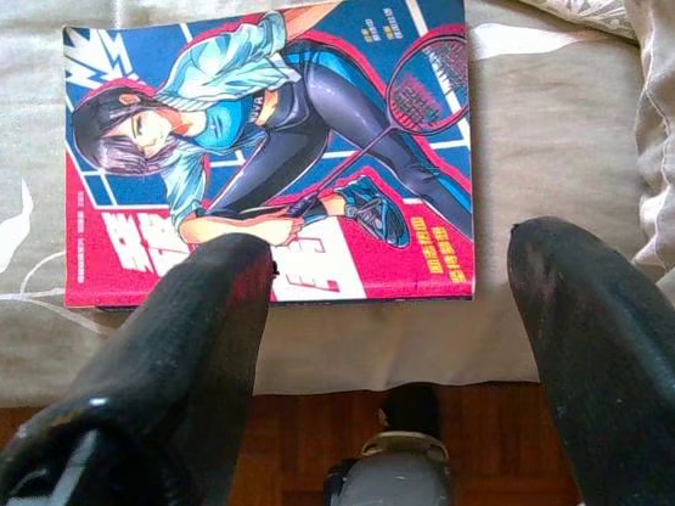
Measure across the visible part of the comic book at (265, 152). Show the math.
Actual size ≈ 21.0 cm
Opposite edges: (66, 156), (469, 149)
Size in pixels = √((469 - 66)² + (156 - 149)²) = 403 px
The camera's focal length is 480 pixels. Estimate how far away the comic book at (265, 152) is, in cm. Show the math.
Distance = focal length × actual size / size in pixels = 480 × 21.0 / 403 = 25.0 cm
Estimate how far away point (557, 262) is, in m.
0.079
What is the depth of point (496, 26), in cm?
23.8
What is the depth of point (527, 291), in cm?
9.6
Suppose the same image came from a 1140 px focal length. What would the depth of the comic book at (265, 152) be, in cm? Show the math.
Distance = focal length × actual size / size in pixels = 1140 × 21.0 / 403 = 59.4 cm
